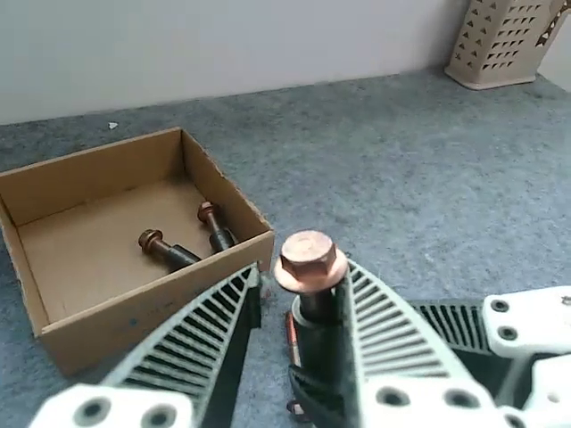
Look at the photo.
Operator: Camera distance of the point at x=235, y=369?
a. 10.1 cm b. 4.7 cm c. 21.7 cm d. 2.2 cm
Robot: a.
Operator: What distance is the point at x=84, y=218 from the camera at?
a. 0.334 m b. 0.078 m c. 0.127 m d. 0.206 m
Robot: a.
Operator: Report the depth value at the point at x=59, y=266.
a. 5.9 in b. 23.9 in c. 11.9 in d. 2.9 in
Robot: c.
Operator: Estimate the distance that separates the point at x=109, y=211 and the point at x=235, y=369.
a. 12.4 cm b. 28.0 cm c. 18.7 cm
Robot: b.
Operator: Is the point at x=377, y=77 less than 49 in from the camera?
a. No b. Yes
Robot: b.
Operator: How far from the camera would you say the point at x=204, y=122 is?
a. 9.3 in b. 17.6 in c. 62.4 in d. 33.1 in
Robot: b.
